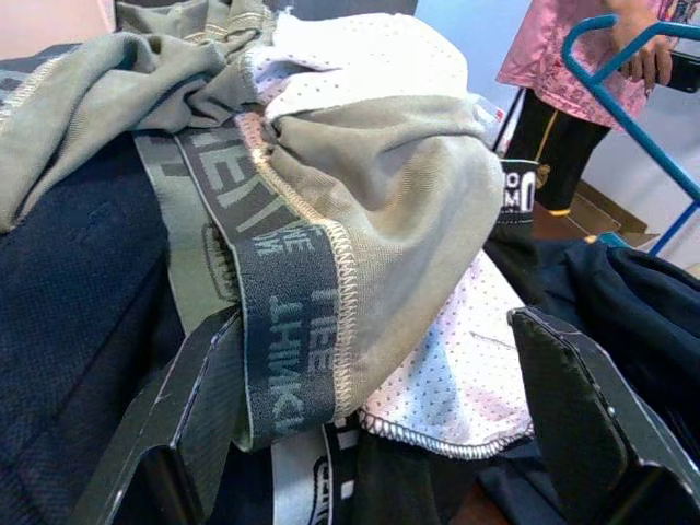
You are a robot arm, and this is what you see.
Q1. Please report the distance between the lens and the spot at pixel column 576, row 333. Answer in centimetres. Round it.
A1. The depth is 9 centimetres.

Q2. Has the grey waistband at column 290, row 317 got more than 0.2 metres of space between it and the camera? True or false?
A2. False

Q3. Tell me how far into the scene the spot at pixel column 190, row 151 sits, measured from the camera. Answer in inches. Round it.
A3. The camera is 6 inches from the spot at pixel column 190, row 151.

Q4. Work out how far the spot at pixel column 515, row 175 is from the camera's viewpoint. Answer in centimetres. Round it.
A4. Its depth is about 19 centimetres.

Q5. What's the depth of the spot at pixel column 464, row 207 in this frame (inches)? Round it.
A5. About 5 inches from the camera.

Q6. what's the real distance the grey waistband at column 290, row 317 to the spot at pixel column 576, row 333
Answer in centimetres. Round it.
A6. 6 centimetres or so.

